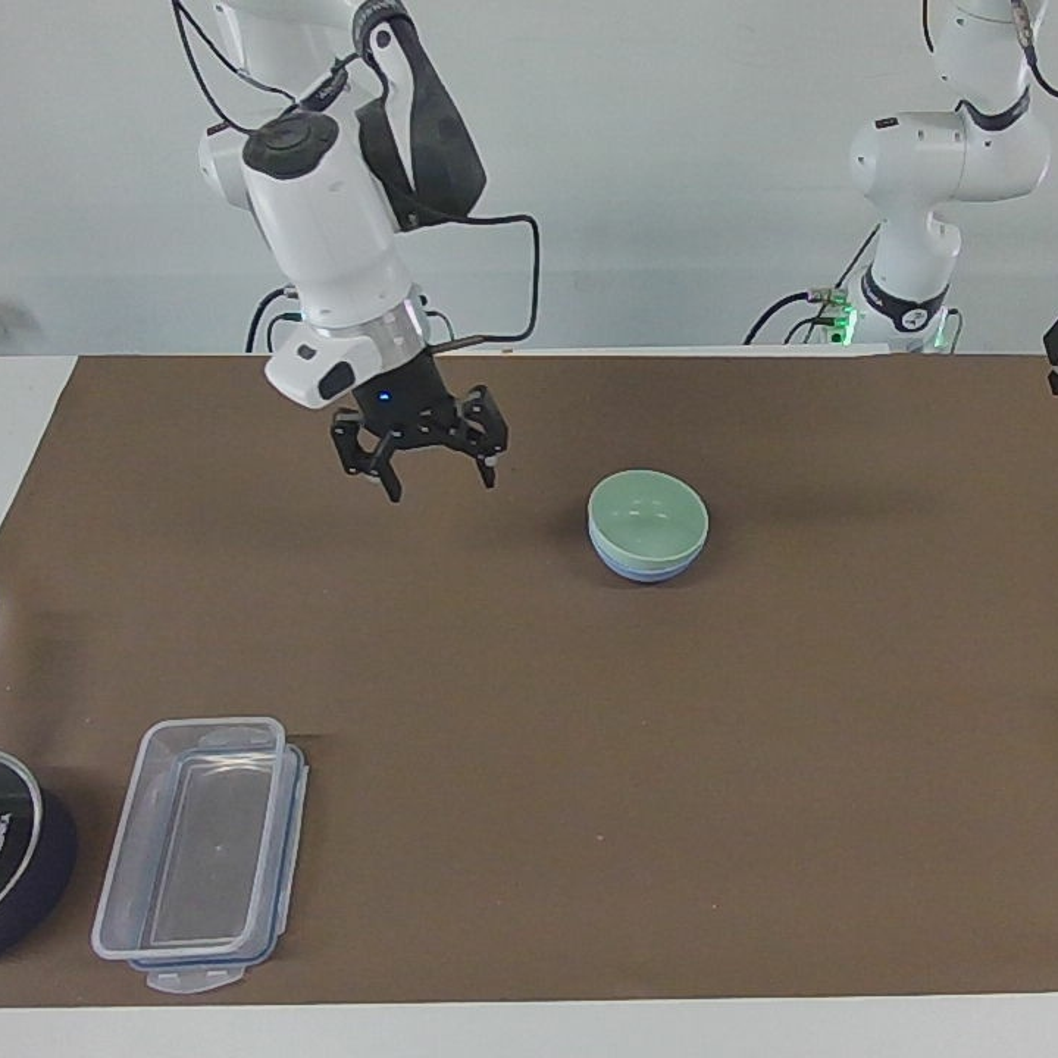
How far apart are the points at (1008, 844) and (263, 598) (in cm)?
82.1
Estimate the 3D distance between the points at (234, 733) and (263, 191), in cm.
55.6
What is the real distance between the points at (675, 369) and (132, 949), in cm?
89.3
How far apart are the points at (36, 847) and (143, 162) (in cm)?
134.9
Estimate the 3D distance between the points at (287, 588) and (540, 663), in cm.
30.3
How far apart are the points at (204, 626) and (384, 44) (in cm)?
62.5
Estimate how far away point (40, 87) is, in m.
1.533
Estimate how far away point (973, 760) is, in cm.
92.0
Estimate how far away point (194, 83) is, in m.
1.536
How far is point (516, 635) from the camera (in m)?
0.991
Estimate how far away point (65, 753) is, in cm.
90.2
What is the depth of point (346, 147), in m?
0.620
